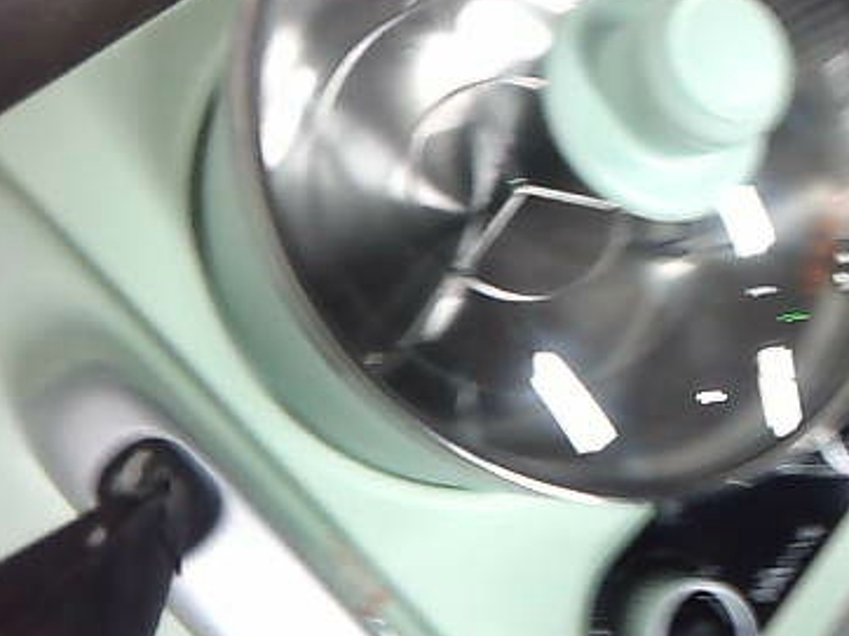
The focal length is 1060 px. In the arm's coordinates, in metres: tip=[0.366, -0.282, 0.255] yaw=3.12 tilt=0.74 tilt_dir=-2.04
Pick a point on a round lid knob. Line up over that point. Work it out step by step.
Round lid knob: pixel (674, 99)
Where the gripper would land: (338, 546)
Error right in the picture ≈ 0.033 m
Error up in the picture ≈ 0.072 m
Picture right, in the arm's axes = (cos(yaw), sin(yaw)) = (cos(3.12), sin(3.12)) = (-1.000, 0.022)
Picture up, in the arm's axes = (-sin(yaw), cos(yaw)) = (-0.022, -1.000)
Move = error right · picture right + error up · picture up = 0.033 · (-1.000, 0.022) + 0.072 · (-0.022, -1.000) = (-0.035, -0.071) m
New position = tip + move = (0.366, -0.282) + (-0.035, -0.071) = (0.331, -0.353) m
Length of the move = √((-0.035)² + (-0.071)²) = 0.079 m
Lined up before the move (within 0.02 m)? 0.079 ≥ 0.02, so no
